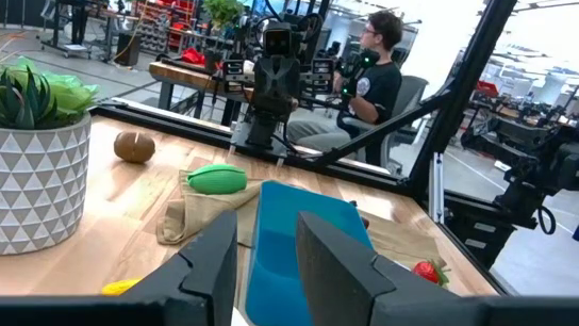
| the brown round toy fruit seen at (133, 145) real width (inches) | 2.5 |
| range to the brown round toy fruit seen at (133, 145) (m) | 0.555 |
